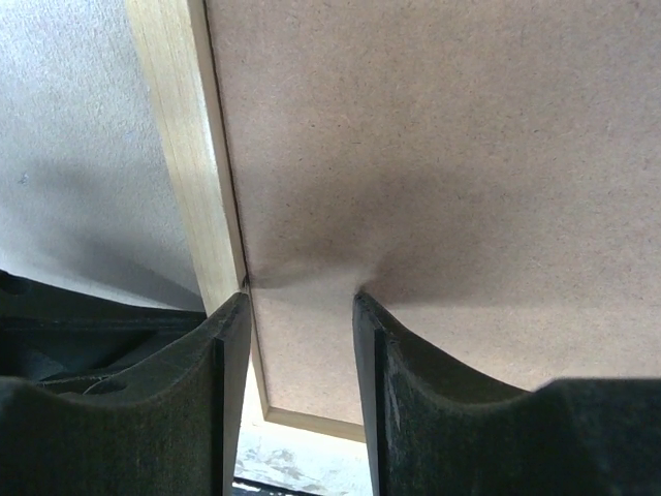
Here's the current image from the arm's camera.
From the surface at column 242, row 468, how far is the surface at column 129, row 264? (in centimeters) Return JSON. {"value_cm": 18.0}
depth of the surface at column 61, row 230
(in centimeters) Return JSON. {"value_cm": 17.1}
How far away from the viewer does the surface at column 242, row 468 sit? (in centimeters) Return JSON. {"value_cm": 28.9}
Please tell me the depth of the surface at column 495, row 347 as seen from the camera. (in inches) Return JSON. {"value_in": 6.1}
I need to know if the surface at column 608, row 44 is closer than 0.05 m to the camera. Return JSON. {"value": false}
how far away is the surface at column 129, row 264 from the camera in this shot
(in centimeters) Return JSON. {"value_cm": 17.6}
